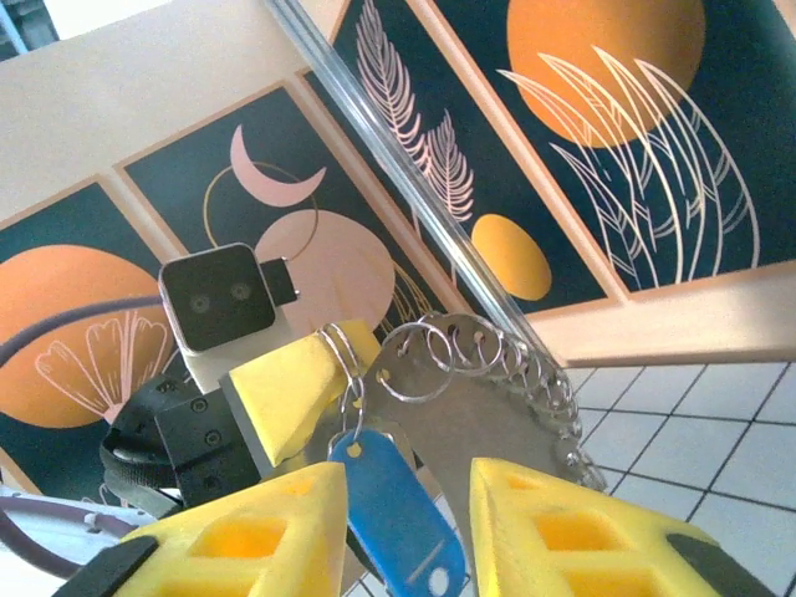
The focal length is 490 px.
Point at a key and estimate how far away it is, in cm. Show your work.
Location: (392, 510)
Edge pixels: (356, 538), (433, 501)
Size in the image = √((433 − 356)² + (538 − 501)²) = 85 px
Actual size ≈ 2.3 cm
Distance from the camera = focal length × actual size ÷ size in the image = 490 × 2.3 ÷ 85 = 13.3 cm
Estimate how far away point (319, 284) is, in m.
0.848
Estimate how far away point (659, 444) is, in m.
0.576
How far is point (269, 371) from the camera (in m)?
0.147
